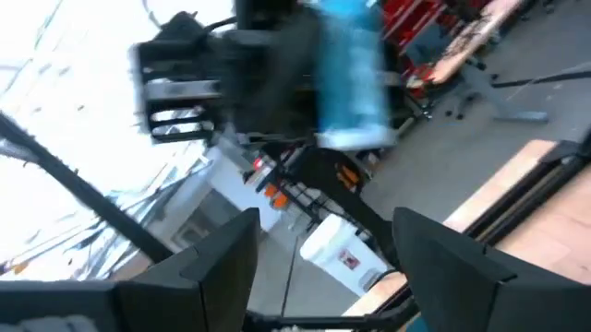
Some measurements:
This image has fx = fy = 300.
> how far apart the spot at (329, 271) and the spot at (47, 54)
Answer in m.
2.74
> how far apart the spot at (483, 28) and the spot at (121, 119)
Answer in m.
3.74
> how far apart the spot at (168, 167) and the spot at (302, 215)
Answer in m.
2.84
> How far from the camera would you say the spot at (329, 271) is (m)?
2.32
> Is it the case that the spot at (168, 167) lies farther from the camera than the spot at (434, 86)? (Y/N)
Y
